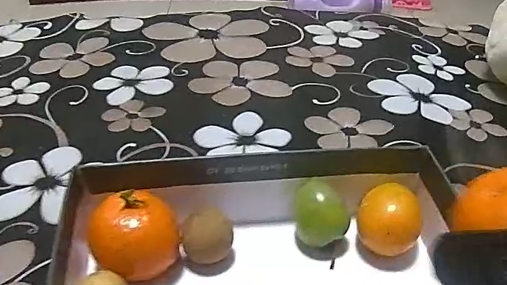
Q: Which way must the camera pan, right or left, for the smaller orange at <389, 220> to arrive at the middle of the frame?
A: Right.
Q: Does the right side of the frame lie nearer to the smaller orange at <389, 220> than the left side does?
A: Yes.
